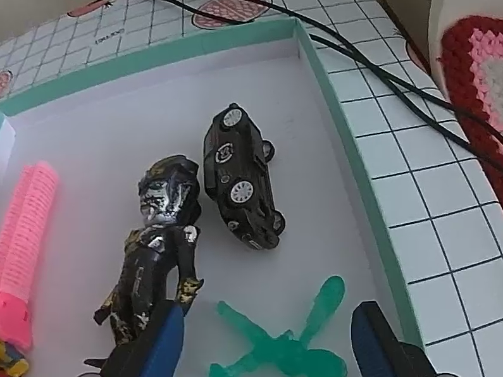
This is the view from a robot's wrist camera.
Determine the 3D coordinates of the black toy car in the camera frame, defined as x right, y down, z forward, and express them in m. Answer: (-0.011, -0.022, 0.170)
x, y, z in m of the pink comb relative to the camera (x right, y down, z forward)? Answer: (-0.127, 0.049, 0.154)
